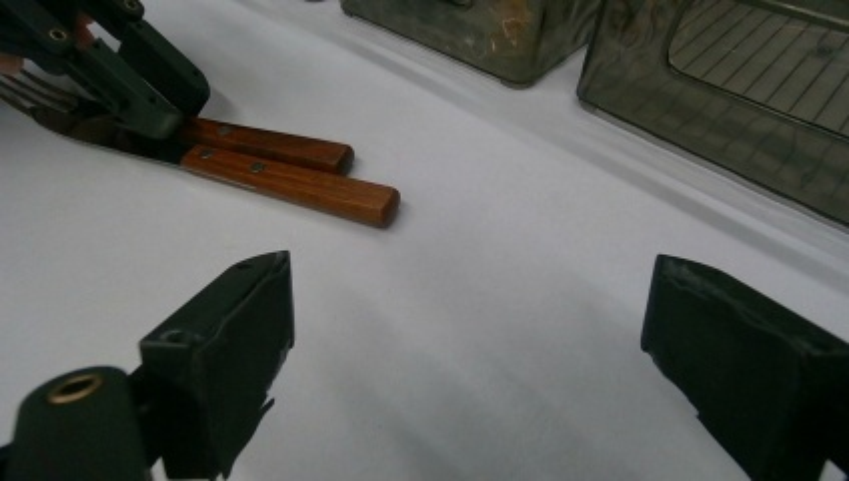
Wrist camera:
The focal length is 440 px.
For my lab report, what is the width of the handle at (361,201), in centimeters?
1.4 cm

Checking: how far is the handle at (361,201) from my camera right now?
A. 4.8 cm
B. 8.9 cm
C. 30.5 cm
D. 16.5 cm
D

